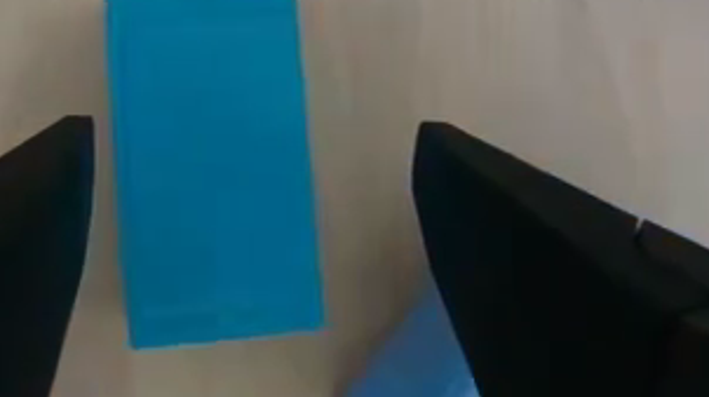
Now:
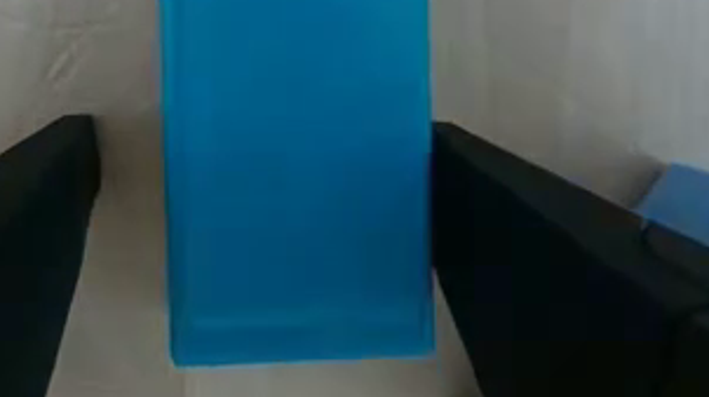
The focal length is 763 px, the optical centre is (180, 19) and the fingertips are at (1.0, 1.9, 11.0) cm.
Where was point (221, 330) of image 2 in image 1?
[164, 317]
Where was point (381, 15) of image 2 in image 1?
[262, 79]
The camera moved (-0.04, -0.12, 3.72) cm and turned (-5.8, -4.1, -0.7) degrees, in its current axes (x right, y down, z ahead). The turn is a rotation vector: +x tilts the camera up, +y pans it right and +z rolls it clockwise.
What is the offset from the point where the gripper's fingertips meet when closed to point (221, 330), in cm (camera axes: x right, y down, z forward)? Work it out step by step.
Same point in image 1: (164, 317)
Lens distortion: small
Corrected for the turn = (164, 317) rotated by (5.8, 4.1, 0.7) degrees = (215, 231)
Parallax in y = 231 − 330 = -99 px
Pixels from centre = 231 − 19 = 212 px
Depth = (focal length × move down − pixels from centre × move ahead) ÷ parallax = (763 × (-0.12) − 212 × 3.72) ÷ (-99) = (-91.56 − 788.64) ÷ (-99) = -880.2 ÷ (-99) = 8.9 cm
Right of the camera = (x − centre x) × depth ÷ focal length = (221 − 180) × 8.9 ÷ 763 = 0.5 cm
Down from the camera = (y − centre y) × depth ÷ focal length = (330 − 19) × 8.9 ÷ 763 = 3.6 cm
From the fingertips = (right, down, depth) − fingertips = (0.5, 3.6, 8.9) − (1.0, 1.9, 11.0) = (-0.5, 1.7, -2.1) cm
Between the fingers? maybe
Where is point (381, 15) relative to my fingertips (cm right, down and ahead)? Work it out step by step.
Same point in image 1: (262, 79)
Lens distortion: small
Corrected for the turn = (262, 79) rotated by (5.8, 4.1, 0.7) degrees = (317, 3)
Parallax in x = 317 − 381 = -64 px
Pixels from centre = 317 − 180 = 137 px
Depth = (focal length × move right − pixels from centre × move ahead) ÷ parallax = (763 × (-0.04) − 137 × 3.72) ÷ (-64) = (-30.52 − 509.64) ÷ (-64) = -540.16 ÷ (-64) = 8.4 cm
Right of the camera = (x − centre x) × depth ÷ focal length = (381 − 180) × 8.4 ÷ 763 = 2.2 cm
Down from the camera = (y − centre y) × depth ÷ focal length = (15 − 19) × 8.4 ÷ 763 = 0.0 cm
From the fingertips = (right, down, depth) − fingertips = (2.2, 0.0, 8.4) − (1.0, 1.9, 11.0) = (1.2, -1.9, -2.6) cm
Between the fingers? no
